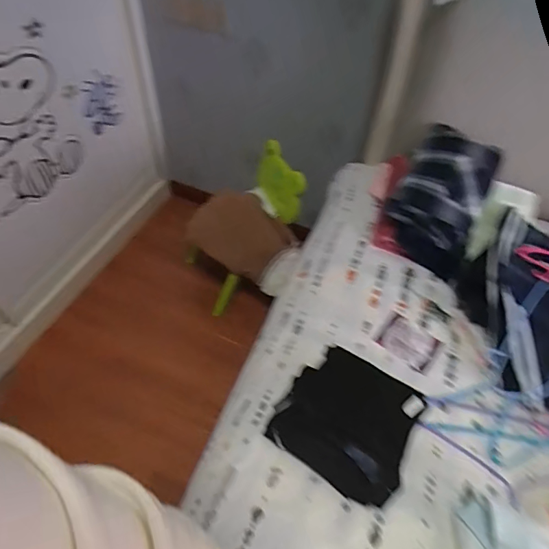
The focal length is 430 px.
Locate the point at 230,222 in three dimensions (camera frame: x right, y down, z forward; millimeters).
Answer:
(-151, -177, 1464)

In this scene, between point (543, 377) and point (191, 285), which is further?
point (191, 285)

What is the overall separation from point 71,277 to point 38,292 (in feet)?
0.49

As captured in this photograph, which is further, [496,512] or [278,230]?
[278,230]

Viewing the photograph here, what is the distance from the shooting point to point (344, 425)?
2.204 ft

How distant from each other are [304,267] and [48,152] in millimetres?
837

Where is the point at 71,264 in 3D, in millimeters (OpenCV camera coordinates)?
(-709, -35, 1495)

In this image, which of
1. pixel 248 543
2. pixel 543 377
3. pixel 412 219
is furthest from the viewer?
pixel 412 219

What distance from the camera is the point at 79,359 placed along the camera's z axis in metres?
1.38

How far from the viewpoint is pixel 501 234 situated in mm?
905

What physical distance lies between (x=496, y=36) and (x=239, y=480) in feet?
3.18

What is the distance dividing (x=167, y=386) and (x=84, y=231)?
61.4 centimetres

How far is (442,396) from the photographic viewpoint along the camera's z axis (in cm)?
78.2

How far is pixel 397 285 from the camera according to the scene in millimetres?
919

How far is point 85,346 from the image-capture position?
4.597 feet

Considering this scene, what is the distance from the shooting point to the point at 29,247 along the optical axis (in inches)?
50.90

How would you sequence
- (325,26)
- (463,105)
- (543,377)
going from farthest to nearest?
(325,26)
(463,105)
(543,377)

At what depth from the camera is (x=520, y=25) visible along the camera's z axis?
83.7 centimetres

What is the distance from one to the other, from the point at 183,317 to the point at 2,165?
690 mm

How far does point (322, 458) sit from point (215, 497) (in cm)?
17.5

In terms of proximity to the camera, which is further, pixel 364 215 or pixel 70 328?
pixel 70 328

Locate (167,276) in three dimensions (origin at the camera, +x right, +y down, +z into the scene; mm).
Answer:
(-375, 8, 1510)

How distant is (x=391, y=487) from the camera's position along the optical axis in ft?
2.11
